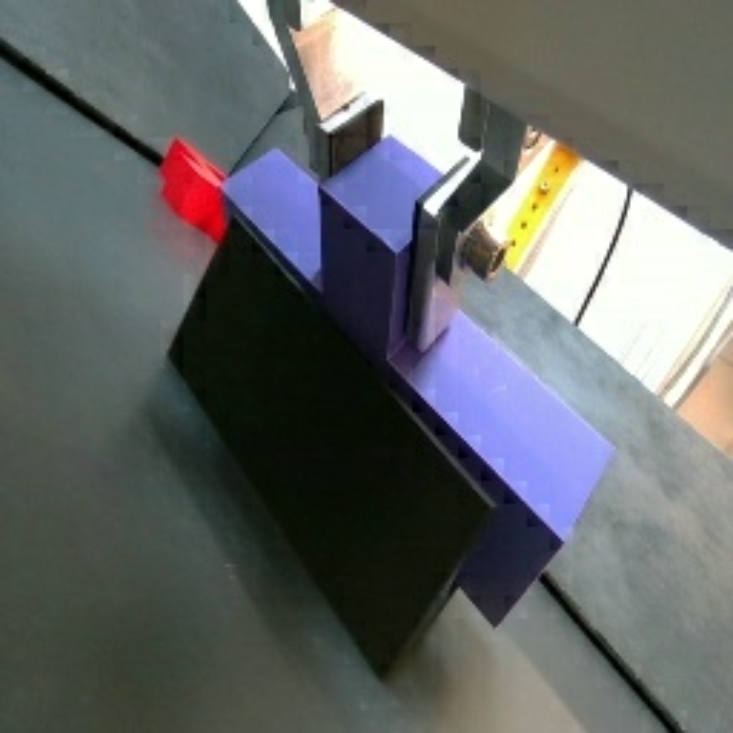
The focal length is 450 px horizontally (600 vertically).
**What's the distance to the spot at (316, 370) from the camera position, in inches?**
The camera is 6 inches from the spot at (316, 370).

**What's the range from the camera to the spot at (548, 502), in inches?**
I'd estimate 5 inches.

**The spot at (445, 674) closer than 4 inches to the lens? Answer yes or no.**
no

